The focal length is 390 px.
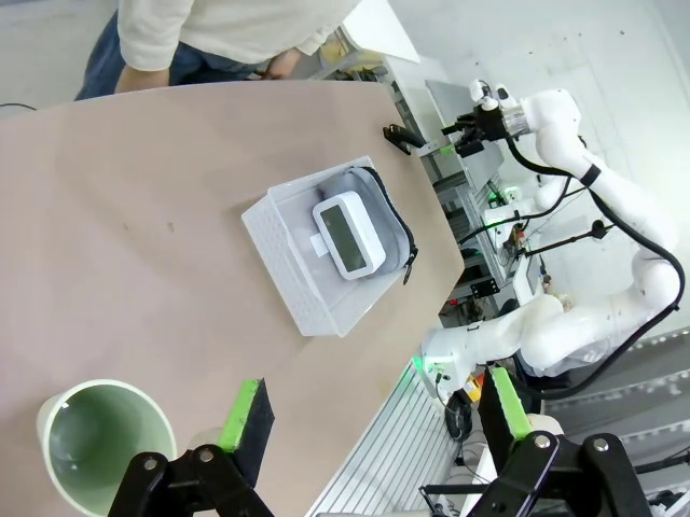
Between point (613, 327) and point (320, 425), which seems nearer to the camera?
point (320, 425)

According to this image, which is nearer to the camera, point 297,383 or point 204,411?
point 204,411

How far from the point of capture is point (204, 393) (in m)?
0.407

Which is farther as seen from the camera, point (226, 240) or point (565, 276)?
point (565, 276)

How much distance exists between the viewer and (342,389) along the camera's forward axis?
0.592 m

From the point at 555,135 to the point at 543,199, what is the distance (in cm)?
162.8

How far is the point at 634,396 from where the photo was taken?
2.230m

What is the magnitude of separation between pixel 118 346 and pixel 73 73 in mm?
1551

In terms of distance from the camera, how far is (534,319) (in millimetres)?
909

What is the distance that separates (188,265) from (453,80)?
3.069m

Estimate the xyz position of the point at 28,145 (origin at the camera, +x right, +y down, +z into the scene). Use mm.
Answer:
(-342, -139, 291)

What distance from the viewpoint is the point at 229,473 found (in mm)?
87

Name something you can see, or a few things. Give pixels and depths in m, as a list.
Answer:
- pale green cup [104,448]: 0.280 m
- basket [281,269]: 0.513 m
- grey pouch [372,193]: 0.636 m

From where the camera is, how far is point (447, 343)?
104.2cm

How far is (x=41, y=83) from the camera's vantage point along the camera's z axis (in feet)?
3.402

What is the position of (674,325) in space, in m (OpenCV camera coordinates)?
(2.793, 0.415, 2.557)

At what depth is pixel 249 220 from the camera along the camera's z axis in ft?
1.669

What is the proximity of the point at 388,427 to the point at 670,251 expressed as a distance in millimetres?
780
